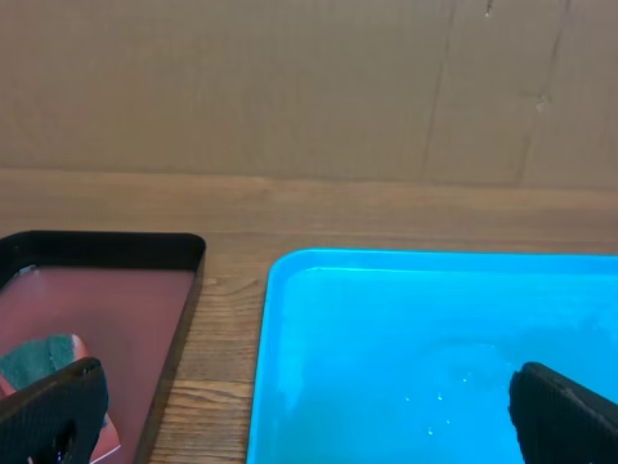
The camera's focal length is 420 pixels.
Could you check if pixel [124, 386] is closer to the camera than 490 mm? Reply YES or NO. YES
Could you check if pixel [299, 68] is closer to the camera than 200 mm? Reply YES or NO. NO
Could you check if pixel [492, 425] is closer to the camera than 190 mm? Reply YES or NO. NO
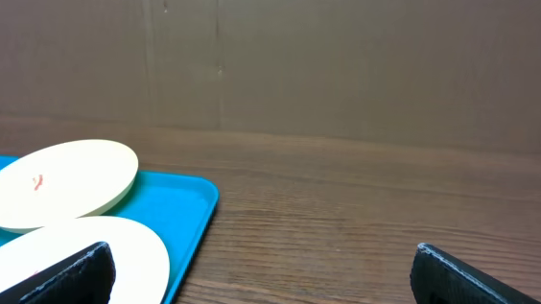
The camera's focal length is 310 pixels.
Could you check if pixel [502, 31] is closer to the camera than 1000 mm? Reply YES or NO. YES
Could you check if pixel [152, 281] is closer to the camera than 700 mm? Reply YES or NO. YES
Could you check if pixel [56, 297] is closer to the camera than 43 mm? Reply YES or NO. NO
